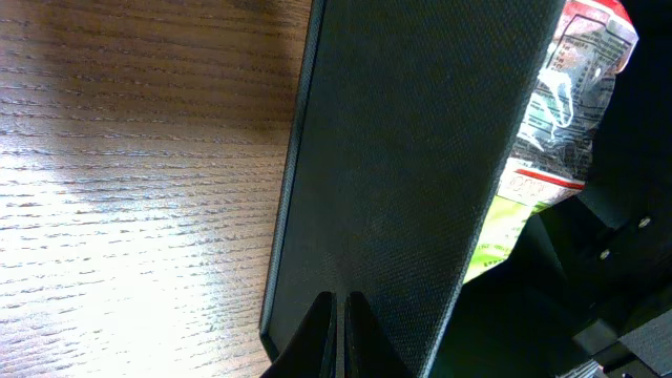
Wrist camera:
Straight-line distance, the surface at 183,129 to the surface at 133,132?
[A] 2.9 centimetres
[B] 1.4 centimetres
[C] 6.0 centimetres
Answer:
[B] 1.4 centimetres
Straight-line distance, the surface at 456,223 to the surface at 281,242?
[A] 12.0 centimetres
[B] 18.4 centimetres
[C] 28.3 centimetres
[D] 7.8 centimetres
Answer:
[D] 7.8 centimetres
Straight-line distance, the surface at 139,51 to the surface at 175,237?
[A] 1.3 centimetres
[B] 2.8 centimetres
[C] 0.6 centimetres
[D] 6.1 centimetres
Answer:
[D] 6.1 centimetres
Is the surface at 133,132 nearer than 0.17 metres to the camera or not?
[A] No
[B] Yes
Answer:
[B] Yes
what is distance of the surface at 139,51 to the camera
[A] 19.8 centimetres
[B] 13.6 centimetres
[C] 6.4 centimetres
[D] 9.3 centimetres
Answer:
[D] 9.3 centimetres
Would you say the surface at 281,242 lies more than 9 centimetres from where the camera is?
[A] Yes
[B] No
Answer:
[A] Yes
